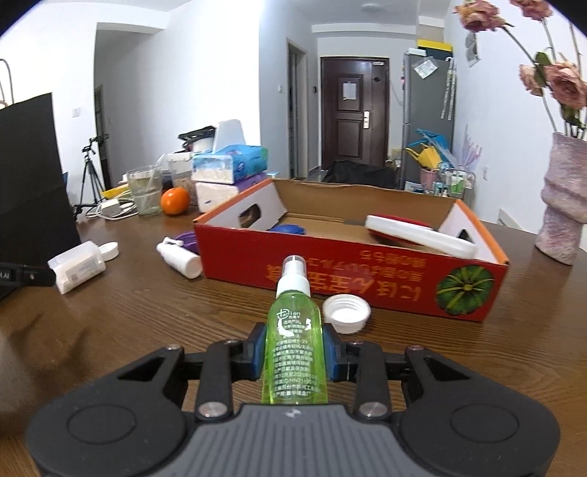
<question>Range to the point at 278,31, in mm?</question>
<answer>around 2360 mm</answer>
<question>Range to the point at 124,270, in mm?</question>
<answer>around 341 mm</answer>
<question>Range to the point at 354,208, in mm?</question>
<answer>around 449 mm</answer>
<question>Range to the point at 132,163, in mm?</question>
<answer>around 3367 mm</answer>
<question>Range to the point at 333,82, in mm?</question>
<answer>around 3905 mm</answer>
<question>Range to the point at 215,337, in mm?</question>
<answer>around 234 mm</answer>
